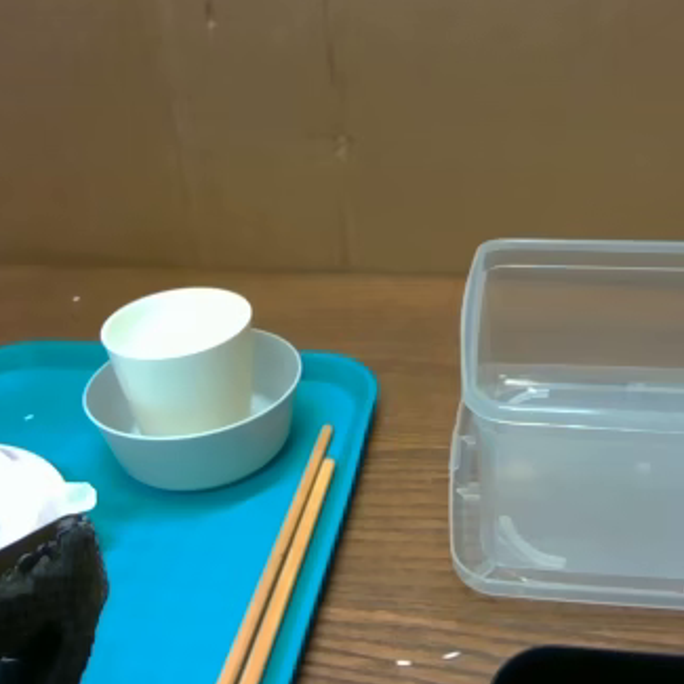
Which direction, left or right, do you sweep the white cup to get it farther from the gripper, as the camera sees it?
Answer:
left
Starting from the middle of the photo, should the arm slide right or left to touch the bowl at (209, 457)?
Answer:
left
To get rid of the part of the bowl at (209, 457) with a single half-width crop, which side should I cut away, right or left?
Answer:
left
